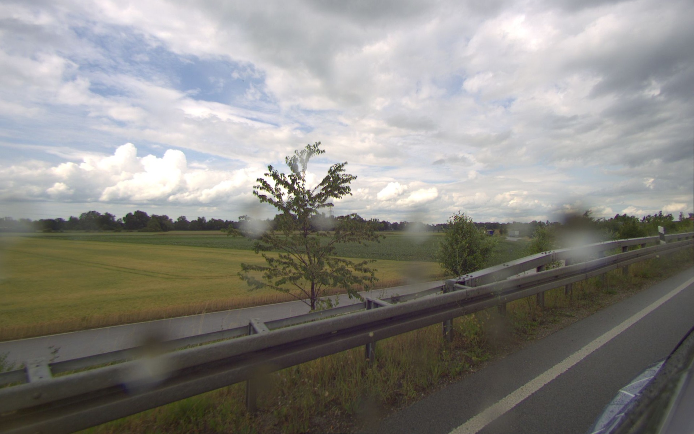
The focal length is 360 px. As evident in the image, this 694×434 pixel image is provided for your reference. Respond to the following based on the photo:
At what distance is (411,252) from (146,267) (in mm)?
48372

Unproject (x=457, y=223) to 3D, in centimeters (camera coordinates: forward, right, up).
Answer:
(2059, 663, -57)

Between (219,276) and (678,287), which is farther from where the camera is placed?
(219,276)

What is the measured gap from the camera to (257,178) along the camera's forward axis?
12799mm

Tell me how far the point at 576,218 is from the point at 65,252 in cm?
7850

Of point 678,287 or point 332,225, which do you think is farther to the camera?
point 332,225

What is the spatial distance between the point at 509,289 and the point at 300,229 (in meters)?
22.8

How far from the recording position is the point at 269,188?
13.4 meters

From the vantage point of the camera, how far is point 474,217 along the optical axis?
2046cm

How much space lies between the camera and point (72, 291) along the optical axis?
25672mm

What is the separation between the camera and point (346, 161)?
1364 centimetres

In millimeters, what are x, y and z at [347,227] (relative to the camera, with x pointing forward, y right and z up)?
(12750, 183, -505)

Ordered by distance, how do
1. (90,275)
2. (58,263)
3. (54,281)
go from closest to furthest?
(54,281), (90,275), (58,263)

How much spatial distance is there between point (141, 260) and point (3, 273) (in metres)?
15.5

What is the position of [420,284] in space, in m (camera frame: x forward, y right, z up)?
(33.26, 7.24, -6.42)

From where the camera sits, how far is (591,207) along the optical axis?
3379 centimetres

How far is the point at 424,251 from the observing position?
7409 centimetres

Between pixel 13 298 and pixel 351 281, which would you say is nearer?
pixel 13 298

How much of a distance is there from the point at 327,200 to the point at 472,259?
31.2ft

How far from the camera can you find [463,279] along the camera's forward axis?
68.2 ft

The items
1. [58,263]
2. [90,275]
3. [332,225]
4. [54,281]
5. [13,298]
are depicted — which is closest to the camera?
[332,225]

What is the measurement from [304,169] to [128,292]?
20.1 m

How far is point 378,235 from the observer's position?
12837 millimetres
